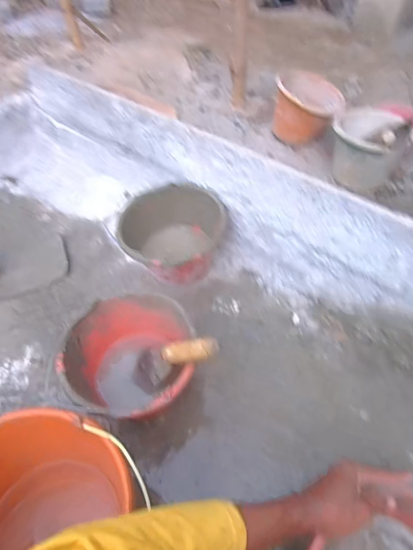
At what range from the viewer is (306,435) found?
69.1 cm

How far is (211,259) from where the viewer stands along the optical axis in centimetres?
95.8

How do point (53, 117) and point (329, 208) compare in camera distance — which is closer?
point (329, 208)

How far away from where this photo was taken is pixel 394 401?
2.339ft

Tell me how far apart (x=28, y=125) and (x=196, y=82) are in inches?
47.72

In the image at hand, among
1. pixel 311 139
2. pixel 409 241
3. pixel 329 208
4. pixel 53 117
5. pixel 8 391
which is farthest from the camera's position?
pixel 311 139

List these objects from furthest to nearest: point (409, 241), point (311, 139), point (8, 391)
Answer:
point (311, 139) → point (8, 391) → point (409, 241)

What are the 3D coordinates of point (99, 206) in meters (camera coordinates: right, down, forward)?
(-0.337, -0.218, 1.157)

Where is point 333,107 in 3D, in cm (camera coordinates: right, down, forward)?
(54.4, -71.9, 156.2)

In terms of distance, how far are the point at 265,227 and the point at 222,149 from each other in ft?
0.658

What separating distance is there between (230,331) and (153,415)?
31.4 centimetres

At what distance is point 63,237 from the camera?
3.515 ft

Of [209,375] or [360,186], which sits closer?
[209,375]

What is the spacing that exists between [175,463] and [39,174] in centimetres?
106.4

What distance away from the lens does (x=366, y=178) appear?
131.6 cm

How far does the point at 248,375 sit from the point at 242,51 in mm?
1542

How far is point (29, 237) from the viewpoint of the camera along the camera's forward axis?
1083mm

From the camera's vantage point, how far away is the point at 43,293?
95.2 cm

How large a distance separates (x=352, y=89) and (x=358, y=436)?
2130 mm

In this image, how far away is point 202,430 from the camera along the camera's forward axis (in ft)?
2.325

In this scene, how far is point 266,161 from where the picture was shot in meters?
0.759

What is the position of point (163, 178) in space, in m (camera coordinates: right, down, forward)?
(-0.118, -0.264, 1.001)

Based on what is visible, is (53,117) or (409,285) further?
(53,117)
